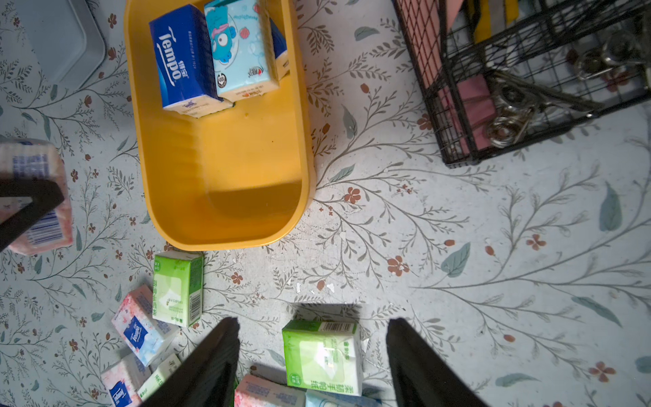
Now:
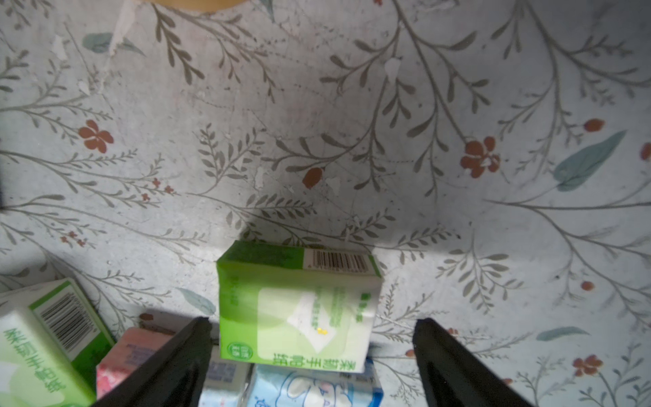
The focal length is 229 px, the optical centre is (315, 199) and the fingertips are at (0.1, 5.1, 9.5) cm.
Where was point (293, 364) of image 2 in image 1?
[321, 388]
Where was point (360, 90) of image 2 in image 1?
[332, 245]
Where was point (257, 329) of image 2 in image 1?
[301, 365]
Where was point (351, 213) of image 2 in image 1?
[342, 301]
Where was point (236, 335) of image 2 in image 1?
[292, 368]
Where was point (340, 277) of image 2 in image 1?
[335, 334]
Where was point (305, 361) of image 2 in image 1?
[326, 386]
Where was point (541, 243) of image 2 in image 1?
[457, 309]
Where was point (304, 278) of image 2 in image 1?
[319, 336]
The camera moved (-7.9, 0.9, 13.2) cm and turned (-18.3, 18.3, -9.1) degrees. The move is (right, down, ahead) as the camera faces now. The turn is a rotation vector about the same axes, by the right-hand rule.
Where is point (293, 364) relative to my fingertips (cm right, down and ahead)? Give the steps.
Same point in image 1: (321, 388)
Lens distortion: small, but non-square pixels can throw off triangulation
Estimated depth ≈ 11.2 cm
Right of the camera ≈ -1.1 cm
Down from the camera ≈ 7.6 cm
Offset = (right, down, depth) − fingertips = (-1.1, 7.6, 11.2) − (0.1, 5.1, 9.5) = (-1.2, 2.5, 1.7) cm
Between the fingers? no
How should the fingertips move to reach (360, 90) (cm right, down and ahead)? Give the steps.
Same point in image 1: (332, 245)
Lens distortion: small
Without the rotation = (332, 245) rotated by (18.3, -18.3, 9.1) degrees = (256, 167)
Shift in x = 256 − 360 = -104 px
Pixels from centre = 256 − 315 = -59 px
Depth = (focal length × move right − pixels from centre × move ahead) / shift = (229 × (-7.9) − (-59) × 13.2) / (-104) = (-1809.1 − (-778.8)) / (-104) = -1030.3 / (-104) = 9.9 cm
Right of the camera ≈ 1.9 cm
Down from the camera ≈ -4.4 cm
Offset = (right, down, depth) − fingertips = (1.9, -4.4, 9.9) − (0.1, 5.1, 9.5) = (1.8, -9.5, 0.4) cm
Between the fingers? no
